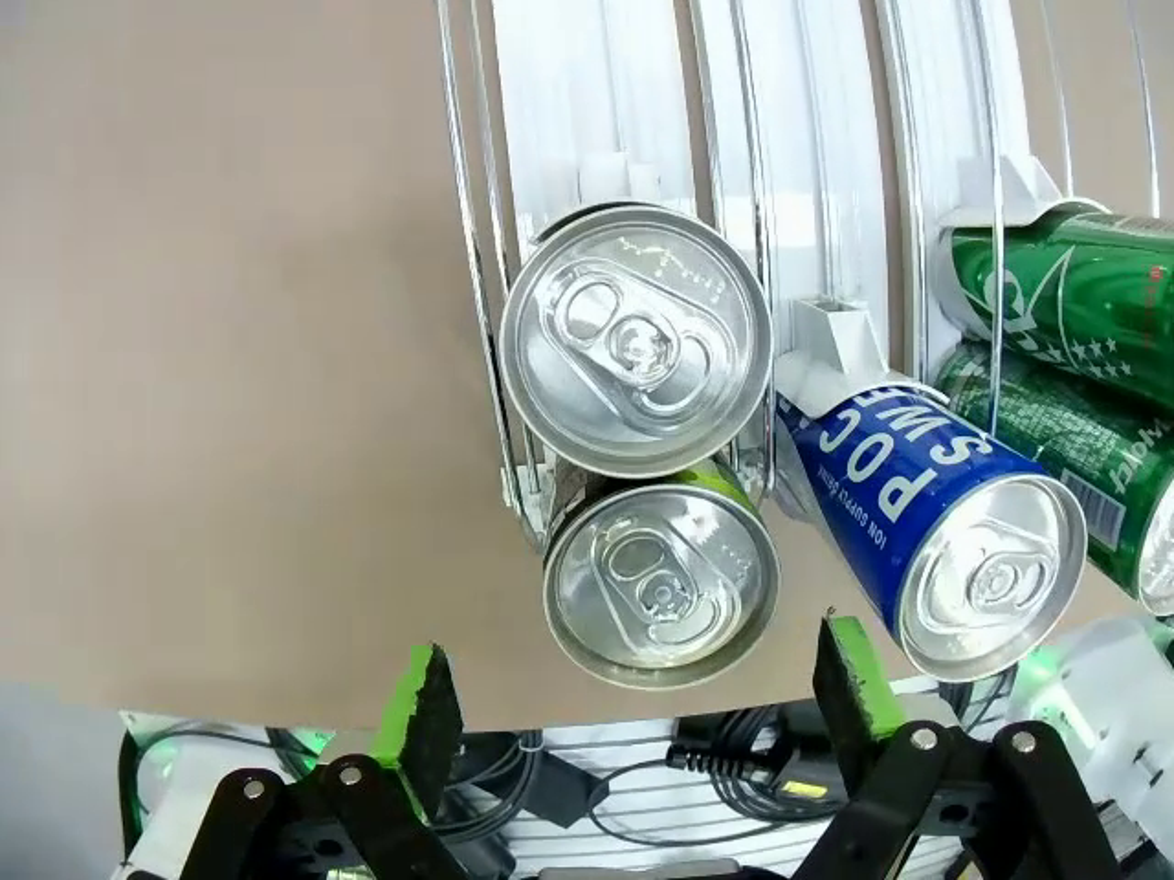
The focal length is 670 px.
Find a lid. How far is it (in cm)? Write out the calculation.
Location: (663, 578)
Edge pixels: (545, 586), (776, 586)
Size in pixels = 776 − 545 = 231 px
Actual size ≈ 5.1 cm
Depth = focal length × actual size ÷ size in pixels = 670 × 5.1 ÷ 231 = 14.8 cm
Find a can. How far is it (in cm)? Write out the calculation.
Location: (637, 340)
Edge pixels: (636, 204), (636, 477)
Size in pixels = 477 − 204 = 273 px
Actual size ≈ 5.2 cm
Depth = focal length × actual size ÷ size in pixels = 670 × 5.2 ÷ 273 = 12.8 cm
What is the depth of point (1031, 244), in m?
0.17
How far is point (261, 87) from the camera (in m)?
0.21
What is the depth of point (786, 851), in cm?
55.4
